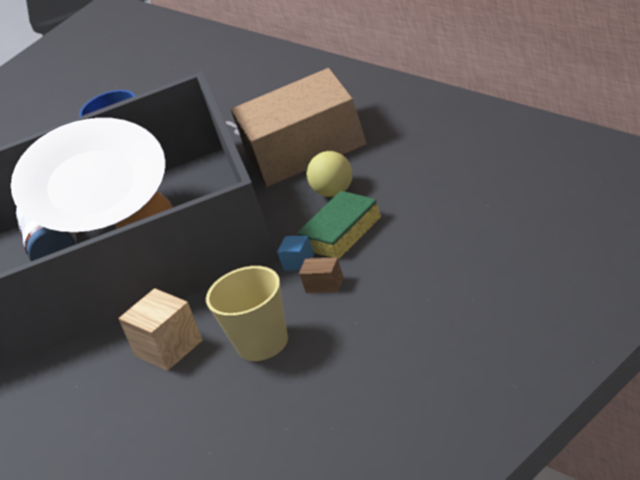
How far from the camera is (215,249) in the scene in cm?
235.5

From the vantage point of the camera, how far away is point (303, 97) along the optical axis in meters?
2.53

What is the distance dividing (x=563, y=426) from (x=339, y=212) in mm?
486

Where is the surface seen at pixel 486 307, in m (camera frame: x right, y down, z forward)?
(0.188, 0.076, 2.204)

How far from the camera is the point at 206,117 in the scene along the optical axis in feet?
8.51

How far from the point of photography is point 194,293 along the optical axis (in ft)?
7.81

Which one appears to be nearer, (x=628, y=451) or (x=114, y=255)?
(x=114, y=255)

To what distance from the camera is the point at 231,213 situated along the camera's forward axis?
2334mm

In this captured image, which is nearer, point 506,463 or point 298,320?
point 506,463

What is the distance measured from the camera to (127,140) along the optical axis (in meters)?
2.50

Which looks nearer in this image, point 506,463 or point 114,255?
point 506,463

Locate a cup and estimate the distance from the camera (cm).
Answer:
[250,311], 218.3 cm

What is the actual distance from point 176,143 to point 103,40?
435 mm

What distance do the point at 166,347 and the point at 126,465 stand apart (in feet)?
0.55

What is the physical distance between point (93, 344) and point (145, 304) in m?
0.11

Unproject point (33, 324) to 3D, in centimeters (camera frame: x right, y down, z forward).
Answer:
(-34.4, 10.1, 234.6)

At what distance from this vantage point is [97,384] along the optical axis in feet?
7.50

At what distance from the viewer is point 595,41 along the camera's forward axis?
2.47m
